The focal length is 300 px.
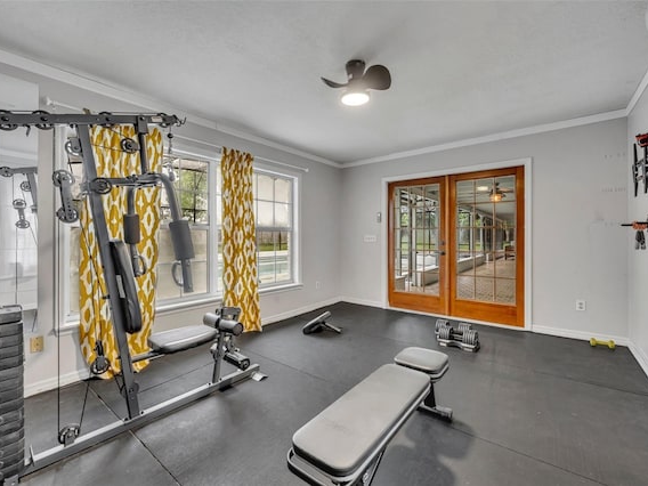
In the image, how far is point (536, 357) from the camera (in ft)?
10.00

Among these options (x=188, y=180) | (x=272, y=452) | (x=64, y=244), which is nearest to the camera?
(x=272, y=452)

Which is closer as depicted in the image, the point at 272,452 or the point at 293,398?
the point at 272,452

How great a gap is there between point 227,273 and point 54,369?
170 centimetres

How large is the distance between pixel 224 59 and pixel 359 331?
126 inches

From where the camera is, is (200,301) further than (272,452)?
Yes

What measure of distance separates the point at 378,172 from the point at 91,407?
15.1ft

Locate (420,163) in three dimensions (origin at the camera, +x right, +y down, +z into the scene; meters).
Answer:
(1.46, -1.22, 4.71)

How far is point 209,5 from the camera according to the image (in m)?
1.75

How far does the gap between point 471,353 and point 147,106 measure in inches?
160

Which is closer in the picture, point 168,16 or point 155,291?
point 168,16

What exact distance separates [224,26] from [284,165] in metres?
2.48

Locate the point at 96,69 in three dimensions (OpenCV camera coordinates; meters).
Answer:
(-1.82, -1.39, 2.38)

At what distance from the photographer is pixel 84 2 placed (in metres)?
1.72

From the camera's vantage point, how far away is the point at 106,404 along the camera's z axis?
2.16m

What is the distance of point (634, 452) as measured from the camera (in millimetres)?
1729

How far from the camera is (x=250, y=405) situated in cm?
217

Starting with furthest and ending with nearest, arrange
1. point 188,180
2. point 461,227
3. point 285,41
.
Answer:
point 461,227, point 188,180, point 285,41

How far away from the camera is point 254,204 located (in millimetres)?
4208

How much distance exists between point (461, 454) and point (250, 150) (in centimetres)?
373

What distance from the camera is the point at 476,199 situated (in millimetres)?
4303

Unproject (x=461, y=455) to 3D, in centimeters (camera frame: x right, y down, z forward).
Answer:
(75, 117, 170)

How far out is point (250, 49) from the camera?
216cm
